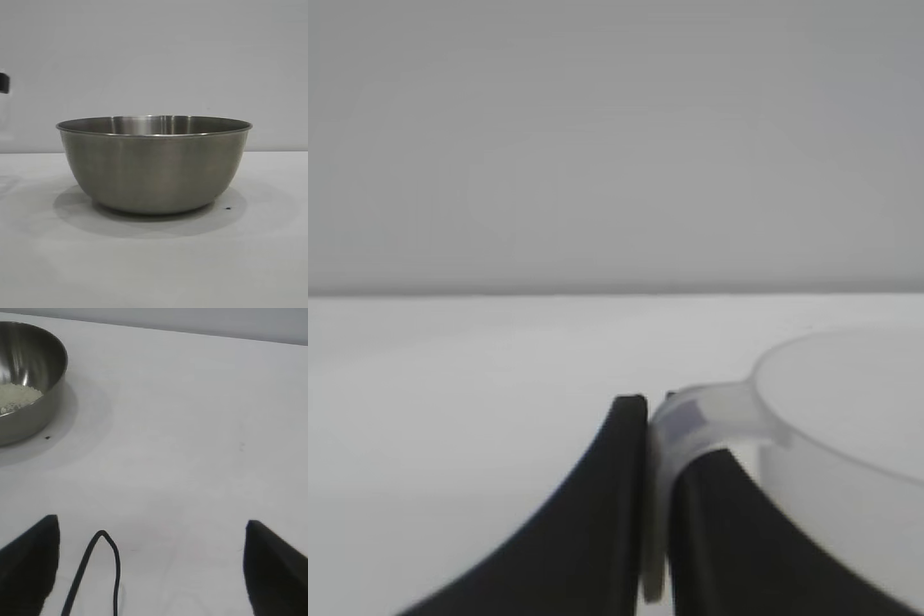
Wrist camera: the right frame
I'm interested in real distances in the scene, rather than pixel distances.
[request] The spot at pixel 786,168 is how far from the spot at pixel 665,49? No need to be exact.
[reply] Around 4 in
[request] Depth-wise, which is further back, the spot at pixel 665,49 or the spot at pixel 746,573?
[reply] The spot at pixel 665,49
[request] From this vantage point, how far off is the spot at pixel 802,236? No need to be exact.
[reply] Around 14 in
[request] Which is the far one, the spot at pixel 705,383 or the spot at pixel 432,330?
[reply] The spot at pixel 432,330
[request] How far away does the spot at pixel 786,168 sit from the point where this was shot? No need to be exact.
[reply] Around 14 in
